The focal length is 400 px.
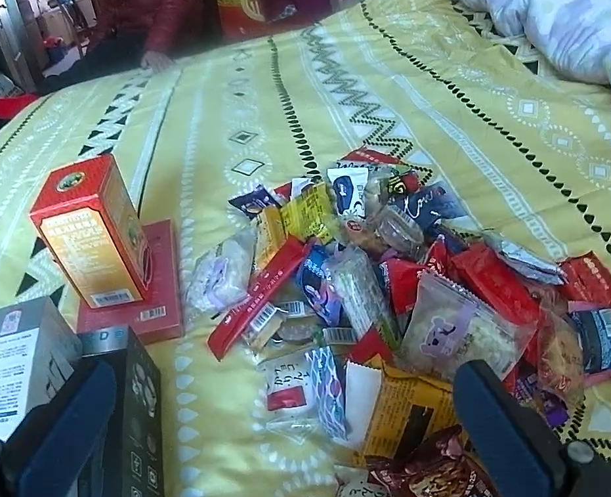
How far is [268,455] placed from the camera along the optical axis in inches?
11.44

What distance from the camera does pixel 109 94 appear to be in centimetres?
97.8

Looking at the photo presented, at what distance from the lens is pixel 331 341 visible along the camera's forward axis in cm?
34.3

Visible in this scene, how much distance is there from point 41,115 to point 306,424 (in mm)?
1129

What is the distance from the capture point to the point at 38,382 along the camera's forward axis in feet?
0.657

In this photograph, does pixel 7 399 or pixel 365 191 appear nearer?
pixel 7 399

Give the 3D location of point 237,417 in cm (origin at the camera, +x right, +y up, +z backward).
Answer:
(-5.7, -14.4, -31.8)

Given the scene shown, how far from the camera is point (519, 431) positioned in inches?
2.90

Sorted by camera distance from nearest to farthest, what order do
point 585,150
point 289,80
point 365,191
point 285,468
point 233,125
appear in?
point 285,468 < point 365,191 < point 585,150 < point 233,125 < point 289,80

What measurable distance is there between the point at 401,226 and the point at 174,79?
86.0cm

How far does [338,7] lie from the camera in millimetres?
1409

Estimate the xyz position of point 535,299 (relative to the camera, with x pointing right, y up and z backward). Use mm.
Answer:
(211, -45, -324)

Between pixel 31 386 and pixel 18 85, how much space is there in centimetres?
225.6

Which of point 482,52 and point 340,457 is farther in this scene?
point 482,52

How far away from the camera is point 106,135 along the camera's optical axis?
0.763 meters

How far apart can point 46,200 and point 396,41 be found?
3.294 feet

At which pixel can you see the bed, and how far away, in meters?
[482,113], 0.660 meters

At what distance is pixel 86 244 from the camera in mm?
337
